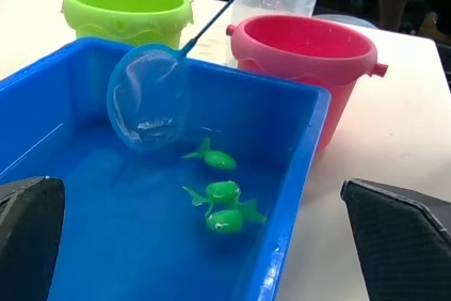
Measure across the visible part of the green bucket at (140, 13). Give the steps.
True size ~ 10.8 cm
Opposite edges: (63, 4), (191, 20)
Size in the image = sqrt((191 - 63)**2 + (20 - 4)**2) = 129 px
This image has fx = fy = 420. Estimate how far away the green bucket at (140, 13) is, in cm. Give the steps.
Distance from the camera = focal length * true size / size in the image = 420 * 10.8 / 129 = 35.2 cm
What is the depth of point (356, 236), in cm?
9.5
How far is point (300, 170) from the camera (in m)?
0.204
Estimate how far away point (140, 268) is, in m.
0.228
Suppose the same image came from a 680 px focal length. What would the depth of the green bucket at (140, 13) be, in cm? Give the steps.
Distance from the camera = focal length * true size / size in the image = 680 * 10.8 / 129 = 56.9 cm
